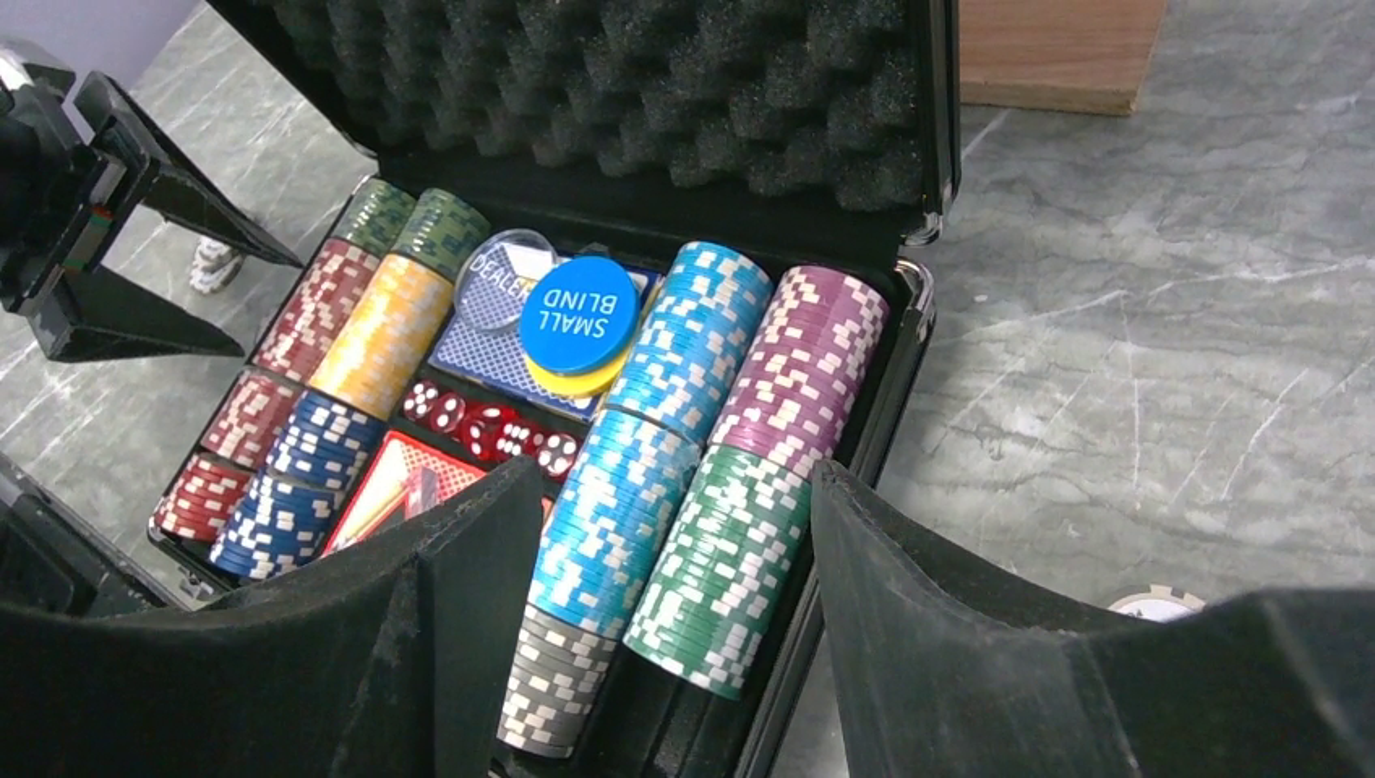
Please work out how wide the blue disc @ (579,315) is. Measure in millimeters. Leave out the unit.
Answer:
49
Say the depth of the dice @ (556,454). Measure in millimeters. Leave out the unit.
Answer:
264
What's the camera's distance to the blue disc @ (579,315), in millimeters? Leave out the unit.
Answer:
270
